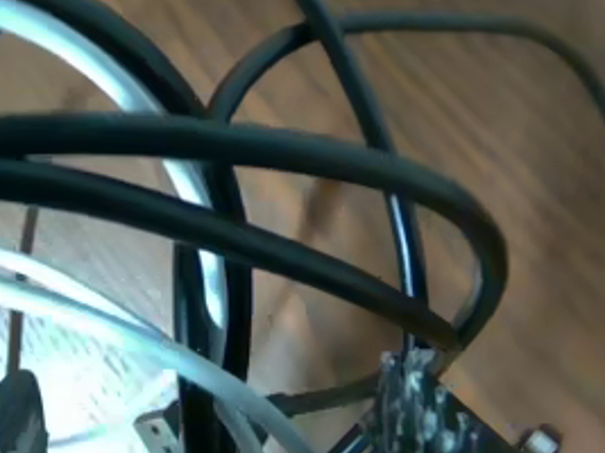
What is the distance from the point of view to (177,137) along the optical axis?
0.254 ft

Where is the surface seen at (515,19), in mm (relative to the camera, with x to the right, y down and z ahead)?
(68, -68, 248)

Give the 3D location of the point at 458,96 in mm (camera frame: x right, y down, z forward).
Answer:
(50, -43, 246)

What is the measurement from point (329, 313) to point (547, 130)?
3.50 inches

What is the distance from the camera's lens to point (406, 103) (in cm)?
24.7

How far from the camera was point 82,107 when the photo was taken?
26.7 cm

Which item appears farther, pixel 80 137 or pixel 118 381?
pixel 118 381

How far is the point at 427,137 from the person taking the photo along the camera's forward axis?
24.5cm

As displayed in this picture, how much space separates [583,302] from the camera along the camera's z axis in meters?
0.233

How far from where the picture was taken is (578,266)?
23.5 cm

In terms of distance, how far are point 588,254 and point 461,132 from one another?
2.05 inches

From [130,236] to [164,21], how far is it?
0.080m

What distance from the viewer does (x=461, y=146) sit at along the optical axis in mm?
244

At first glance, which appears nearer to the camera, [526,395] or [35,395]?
[35,395]

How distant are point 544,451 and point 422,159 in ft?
0.304

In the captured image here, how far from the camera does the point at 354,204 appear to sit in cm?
24.4

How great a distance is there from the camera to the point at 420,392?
0.087m

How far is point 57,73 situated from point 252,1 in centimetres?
7.7

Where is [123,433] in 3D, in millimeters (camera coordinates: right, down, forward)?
(-59, 68, 241)

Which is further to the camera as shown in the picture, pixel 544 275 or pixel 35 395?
pixel 544 275

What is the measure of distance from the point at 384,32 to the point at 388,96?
0.88 inches
